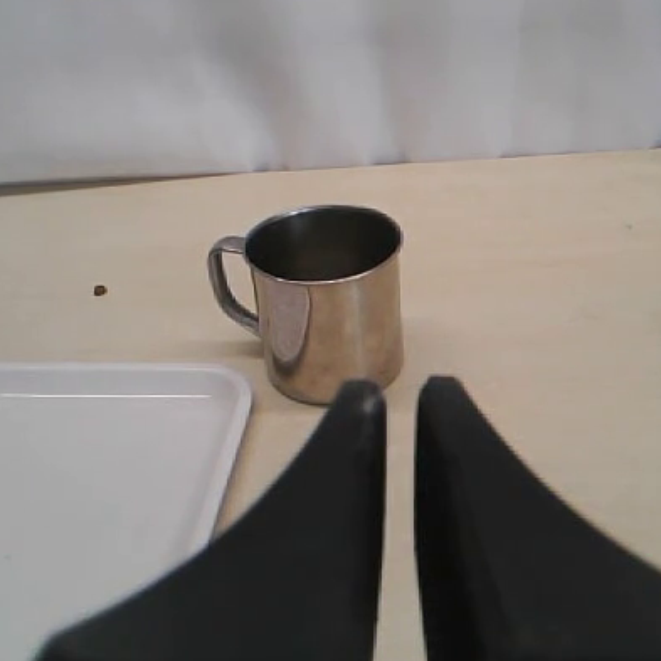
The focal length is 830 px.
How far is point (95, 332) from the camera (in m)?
0.506
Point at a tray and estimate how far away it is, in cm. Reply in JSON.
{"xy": [12, 495], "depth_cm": 38.9}
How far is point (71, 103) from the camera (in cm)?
65.9
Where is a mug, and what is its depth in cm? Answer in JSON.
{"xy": [323, 263], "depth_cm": 46.7}
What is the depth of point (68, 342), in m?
0.499
